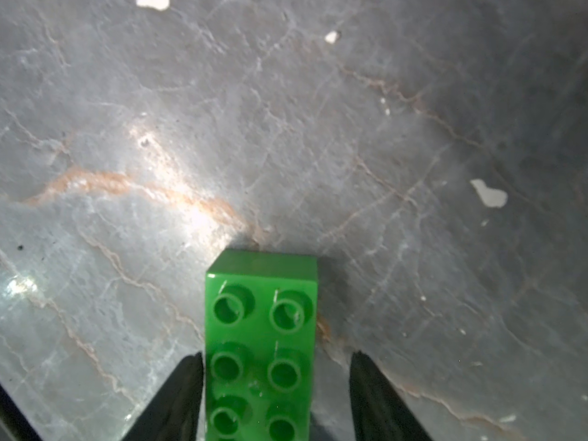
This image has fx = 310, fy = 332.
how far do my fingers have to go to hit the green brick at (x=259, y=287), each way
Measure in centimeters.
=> Head 0.6 cm left, 2.8 cm up and 0.4 cm forward.
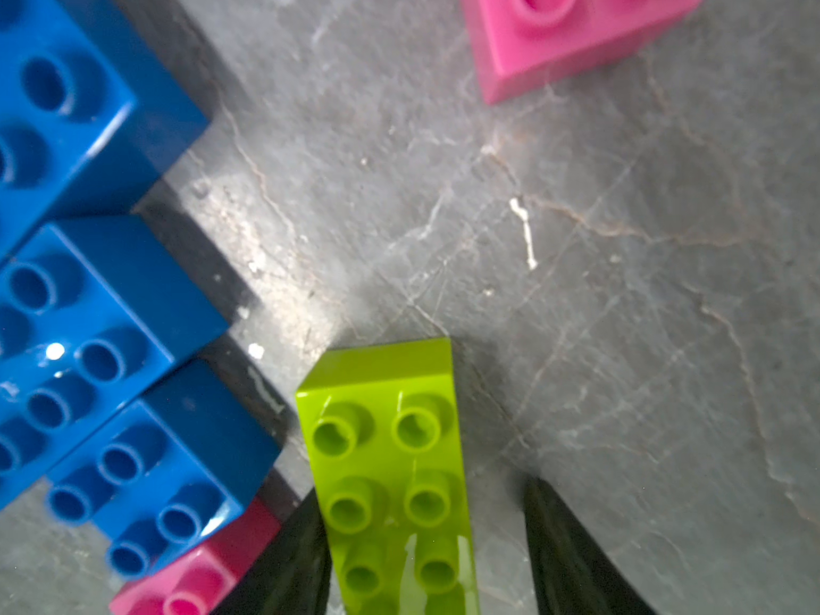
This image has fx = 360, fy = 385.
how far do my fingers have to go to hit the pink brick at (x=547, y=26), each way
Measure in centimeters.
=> Head 1.6 cm right, 9.7 cm up and 0.1 cm forward.
